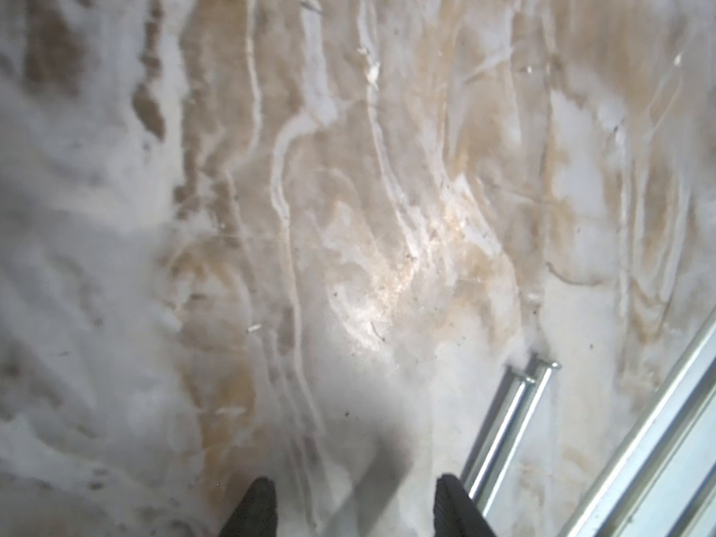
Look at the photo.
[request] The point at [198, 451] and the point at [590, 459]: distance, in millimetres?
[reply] 116 mm.
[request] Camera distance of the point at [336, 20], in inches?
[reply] 3.5 in.
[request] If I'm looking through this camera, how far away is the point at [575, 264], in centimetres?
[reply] 11.4 cm.
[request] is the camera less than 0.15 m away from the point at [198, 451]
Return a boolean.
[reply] True
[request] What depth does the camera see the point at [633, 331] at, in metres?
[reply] 0.124 m.
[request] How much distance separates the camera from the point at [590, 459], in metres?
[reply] 0.125 m.
